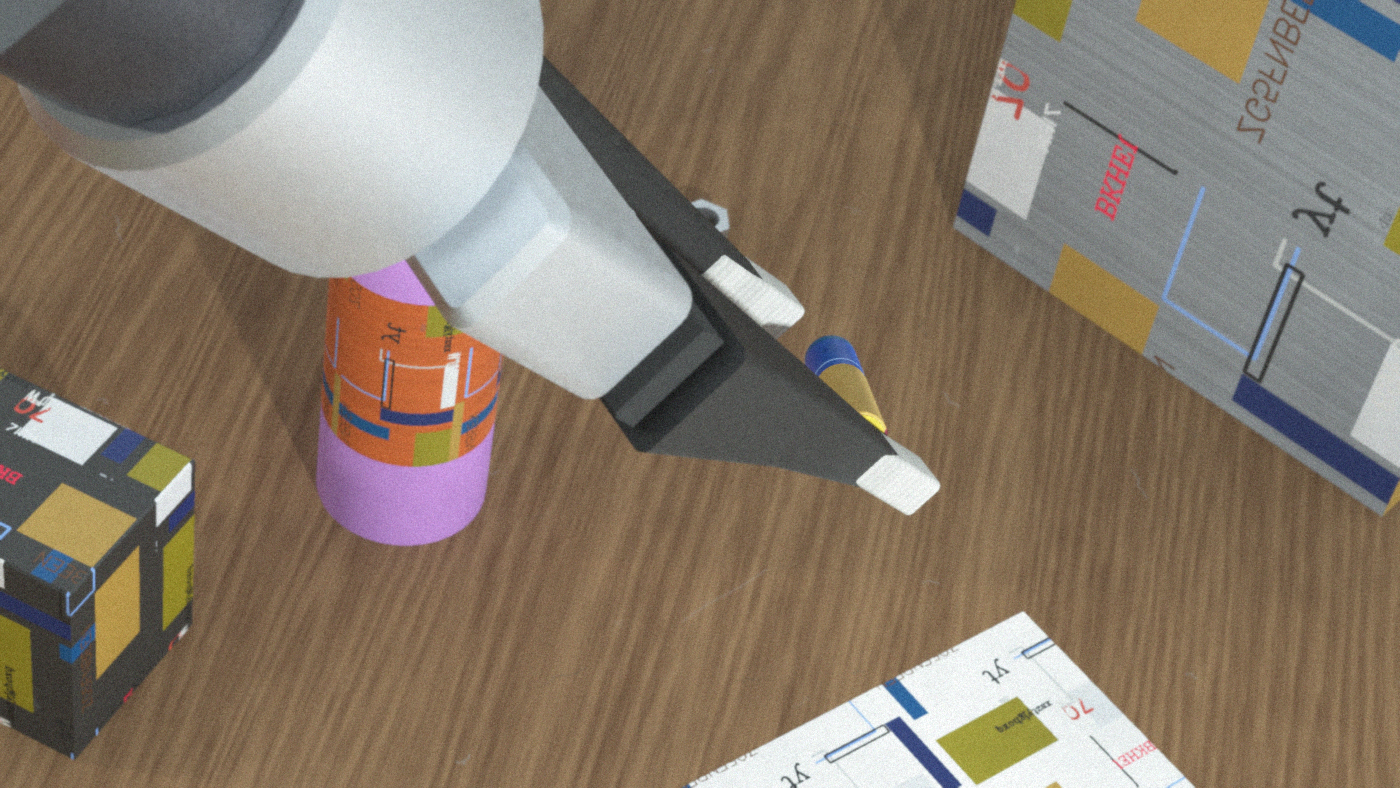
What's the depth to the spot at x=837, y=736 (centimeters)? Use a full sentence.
The range from the camera to the spot at x=837, y=736 is 91.2 cm.
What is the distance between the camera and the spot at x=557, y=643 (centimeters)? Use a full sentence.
Looking through the camera, the spot at x=557, y=643 is about 92.3 cm away.
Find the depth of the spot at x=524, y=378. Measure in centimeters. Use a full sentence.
The spot at x=524, y=378 has a depth from the camera of 101.1 cm.
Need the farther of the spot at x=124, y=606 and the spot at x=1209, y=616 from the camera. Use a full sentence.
When the spot at x=124, y=606 and the spot at x=1209, y=616 are compared by camera distance, the farther is the spot at x=1209, y=616.
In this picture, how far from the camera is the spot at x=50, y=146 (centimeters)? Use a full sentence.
The spot at x=50, y=146 lies at roughly 106.4 cm from the camera.
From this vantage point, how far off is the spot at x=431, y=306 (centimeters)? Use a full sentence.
In this image, the depth of the spot at x=431, y=306 is roughly 86.5 cm.
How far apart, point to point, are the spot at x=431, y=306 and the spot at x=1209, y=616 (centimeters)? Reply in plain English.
Straight-line distance, the spot at x=431, y=306 to the spot at x=1209, y=616: 30.9 cm.
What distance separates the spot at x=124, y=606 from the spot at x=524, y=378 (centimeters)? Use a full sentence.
The spot at x=124, y=606 and the spot at x=524, y=378 are 21.3 cm apart.
